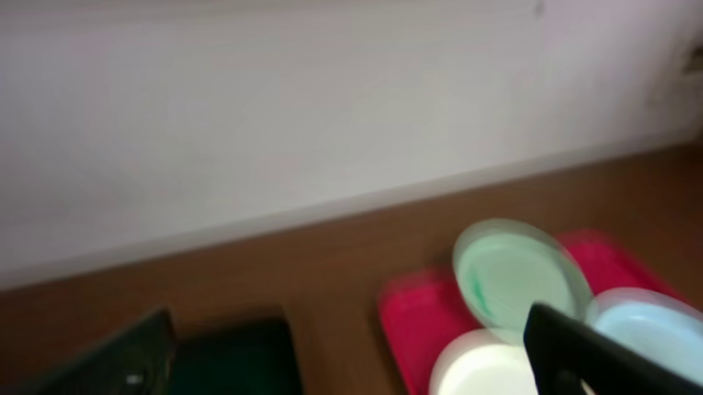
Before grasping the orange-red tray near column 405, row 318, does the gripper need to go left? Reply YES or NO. NO
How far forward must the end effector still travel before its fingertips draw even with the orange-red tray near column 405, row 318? 30.5 cm
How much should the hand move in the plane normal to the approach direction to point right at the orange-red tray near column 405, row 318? right: 7.5 cm / down: 30.1 cm
